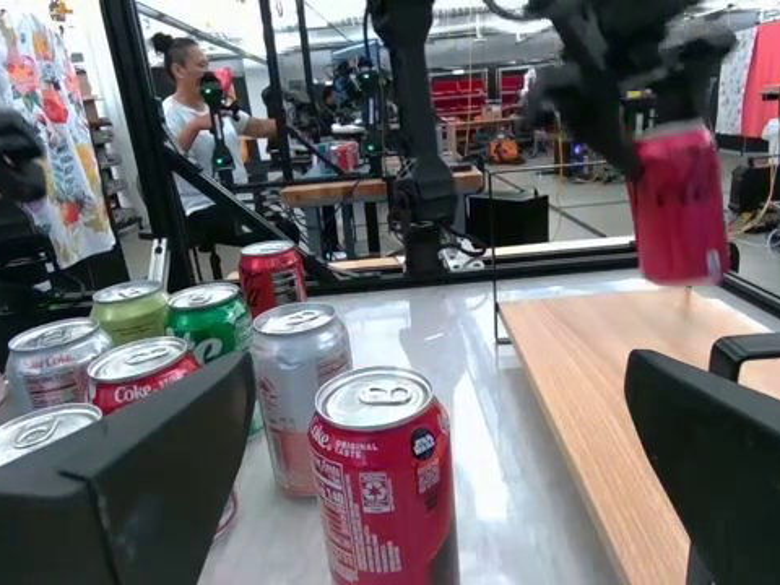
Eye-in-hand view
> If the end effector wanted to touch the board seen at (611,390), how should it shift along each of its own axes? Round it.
Right by 6 in, down by 5 in, forward by 9 in
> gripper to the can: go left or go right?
Right
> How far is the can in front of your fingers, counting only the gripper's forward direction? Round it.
About 12 in
